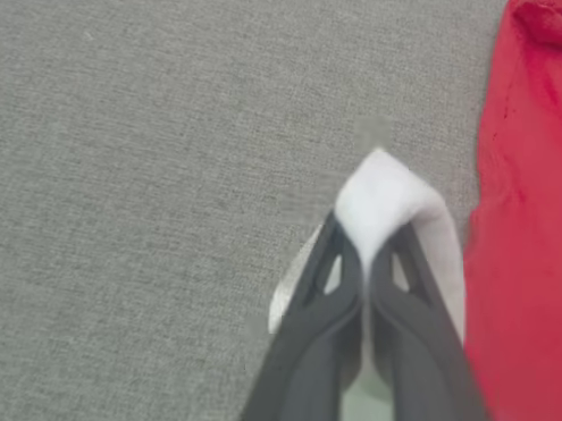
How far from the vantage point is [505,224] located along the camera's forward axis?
21.9 cm

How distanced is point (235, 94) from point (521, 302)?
0.150 meters

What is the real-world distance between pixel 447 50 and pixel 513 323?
0.511 feet

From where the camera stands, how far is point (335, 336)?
2.90 inches

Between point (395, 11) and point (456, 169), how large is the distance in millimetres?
113

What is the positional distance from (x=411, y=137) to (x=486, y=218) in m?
0.053

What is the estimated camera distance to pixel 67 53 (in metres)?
0.262

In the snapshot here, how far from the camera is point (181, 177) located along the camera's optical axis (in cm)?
22.8

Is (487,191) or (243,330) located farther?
(487,191)

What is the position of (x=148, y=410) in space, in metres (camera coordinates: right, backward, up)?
(-0.040, -0.185, -0.061)

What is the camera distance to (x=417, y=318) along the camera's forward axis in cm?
7.5

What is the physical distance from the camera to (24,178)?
8.84 inches

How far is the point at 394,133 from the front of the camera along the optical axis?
248mm

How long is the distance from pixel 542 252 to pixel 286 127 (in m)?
0.120

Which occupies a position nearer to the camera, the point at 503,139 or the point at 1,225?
the point at 1,225

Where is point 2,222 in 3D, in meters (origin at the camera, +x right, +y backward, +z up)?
(-0.096, -0.214, -0.004)

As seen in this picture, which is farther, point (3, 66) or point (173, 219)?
point (3, 66)

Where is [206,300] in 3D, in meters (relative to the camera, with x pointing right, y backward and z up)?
(-0.025, -0.202, -0.030)

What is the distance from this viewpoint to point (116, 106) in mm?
246

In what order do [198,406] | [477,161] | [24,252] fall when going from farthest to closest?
[477,161]
[24,252]
[198,406]

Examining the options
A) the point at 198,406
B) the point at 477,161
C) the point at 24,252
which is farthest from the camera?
the point at 477,161

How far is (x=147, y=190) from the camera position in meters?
0.224

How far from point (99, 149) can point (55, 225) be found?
1.41 inches
